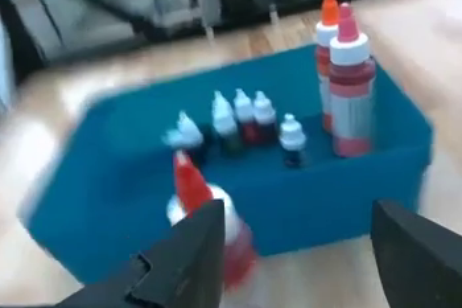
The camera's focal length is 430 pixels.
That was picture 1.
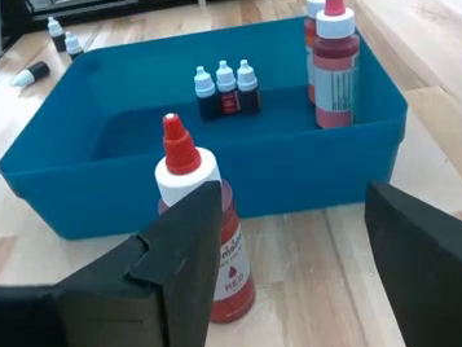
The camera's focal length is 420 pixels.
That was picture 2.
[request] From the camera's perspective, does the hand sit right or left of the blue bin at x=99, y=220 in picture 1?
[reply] Right
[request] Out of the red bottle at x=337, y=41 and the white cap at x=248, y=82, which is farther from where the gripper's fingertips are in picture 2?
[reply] The white cap
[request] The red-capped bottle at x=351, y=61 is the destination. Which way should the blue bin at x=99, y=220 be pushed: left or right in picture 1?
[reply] Right
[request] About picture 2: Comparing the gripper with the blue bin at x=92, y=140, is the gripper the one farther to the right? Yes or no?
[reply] Yes
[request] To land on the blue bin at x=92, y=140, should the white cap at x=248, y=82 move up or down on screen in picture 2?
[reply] Down
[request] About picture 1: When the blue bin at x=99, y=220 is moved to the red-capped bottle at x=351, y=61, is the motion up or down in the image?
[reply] Up
